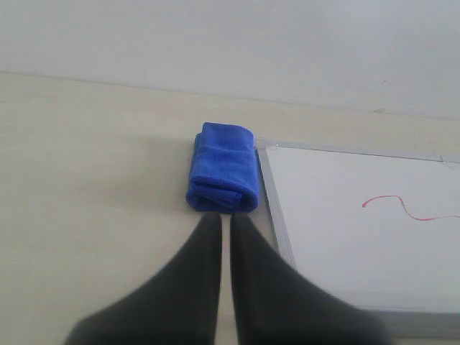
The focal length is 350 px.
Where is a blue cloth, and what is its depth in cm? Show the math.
Pixel: (223, 176)
Opposite edges: (190, 165), (258, 172)
Apparent size = √((258 - 190)² + (172 - 165)²) = 68 px
Physical size ≈ 8.3 cm
Depth = focal length · physical size / apparent size = 350 · 8.3 / 68 = 42.7 cm
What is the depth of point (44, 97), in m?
0.565
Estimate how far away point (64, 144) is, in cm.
47.2
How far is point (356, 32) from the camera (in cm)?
60.4
